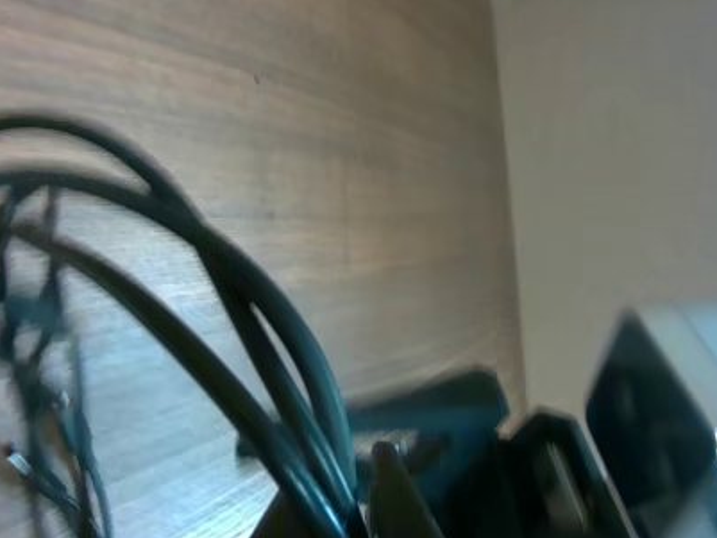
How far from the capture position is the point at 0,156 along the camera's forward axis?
253 mm

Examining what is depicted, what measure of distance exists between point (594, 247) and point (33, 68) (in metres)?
0.743

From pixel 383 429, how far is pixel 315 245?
0.296m

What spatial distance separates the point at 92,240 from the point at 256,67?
18.3 cm

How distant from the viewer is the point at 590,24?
796 mm

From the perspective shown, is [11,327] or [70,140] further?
[70,140]

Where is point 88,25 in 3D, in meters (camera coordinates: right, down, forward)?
(-0.139, -0.125, 0.294)

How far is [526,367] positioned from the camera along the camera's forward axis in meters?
0.889

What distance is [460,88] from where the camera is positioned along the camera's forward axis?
0.734 metres

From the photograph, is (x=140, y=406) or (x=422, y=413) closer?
(x=422, y=413)

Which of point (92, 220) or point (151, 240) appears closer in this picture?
point (92, 220)

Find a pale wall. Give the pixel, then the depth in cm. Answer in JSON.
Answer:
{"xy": [712, 140], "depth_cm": 73.4}

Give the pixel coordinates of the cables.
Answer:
(231, 319)

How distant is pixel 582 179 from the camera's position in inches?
32.50

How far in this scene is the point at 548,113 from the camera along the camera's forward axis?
33.09 inches

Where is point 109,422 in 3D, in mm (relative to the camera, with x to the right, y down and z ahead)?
(-125, 77, 291)

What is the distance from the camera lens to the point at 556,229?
850mm

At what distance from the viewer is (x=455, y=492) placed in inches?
7.49

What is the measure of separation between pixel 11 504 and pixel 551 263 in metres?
0.758
